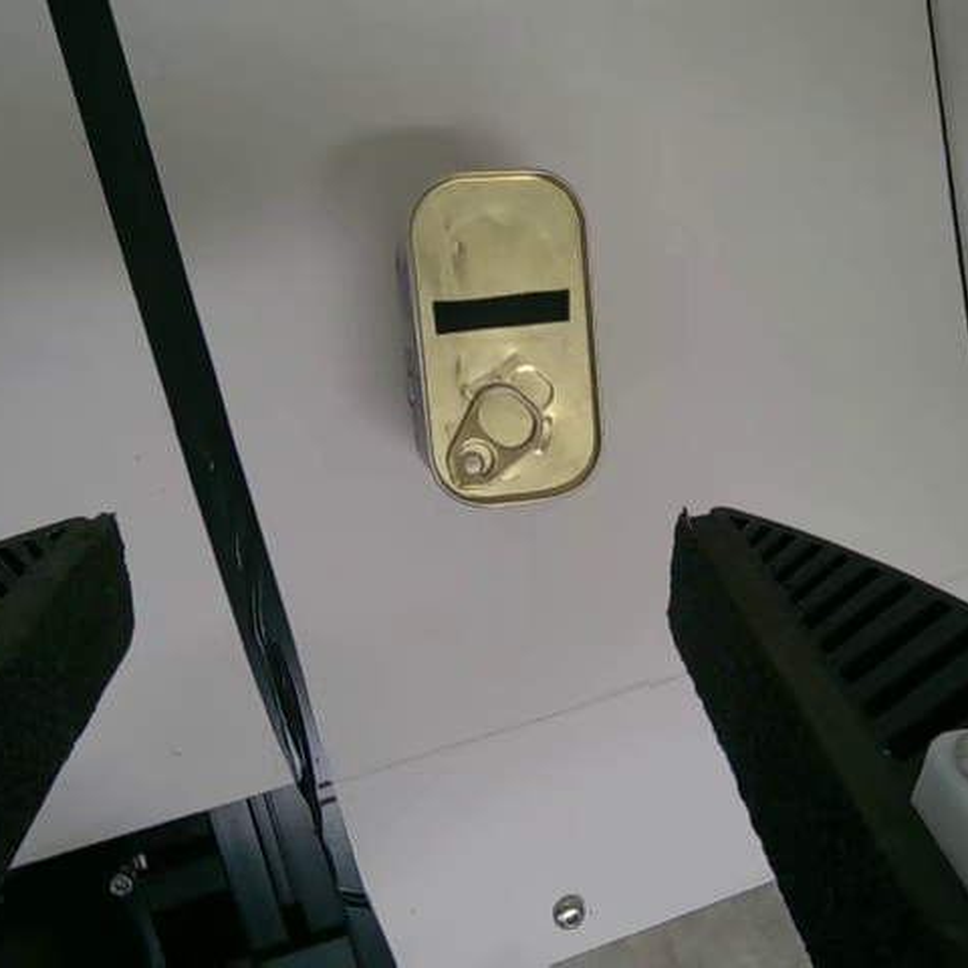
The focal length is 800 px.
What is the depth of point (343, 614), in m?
0.29
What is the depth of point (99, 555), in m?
0.11
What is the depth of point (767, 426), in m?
0.32
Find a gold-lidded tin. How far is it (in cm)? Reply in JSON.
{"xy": [493, 247], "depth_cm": 24.1}
